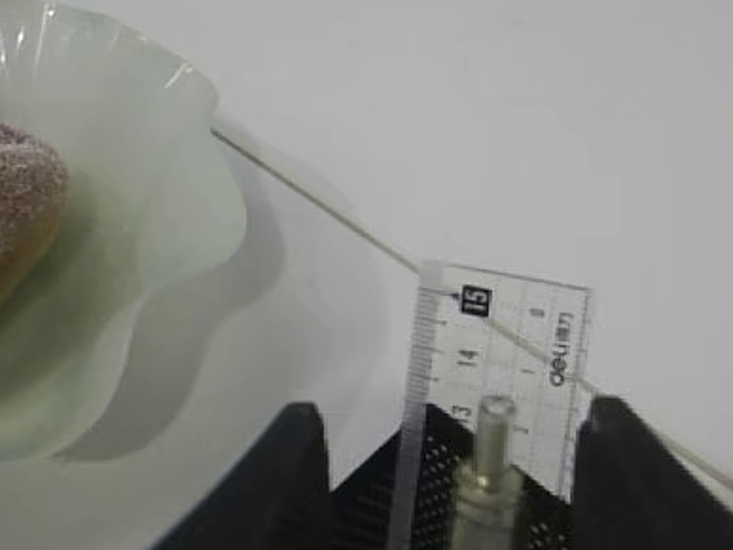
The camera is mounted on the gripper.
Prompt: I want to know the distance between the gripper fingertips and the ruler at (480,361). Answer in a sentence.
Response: I'd put it at 3.7 cm.

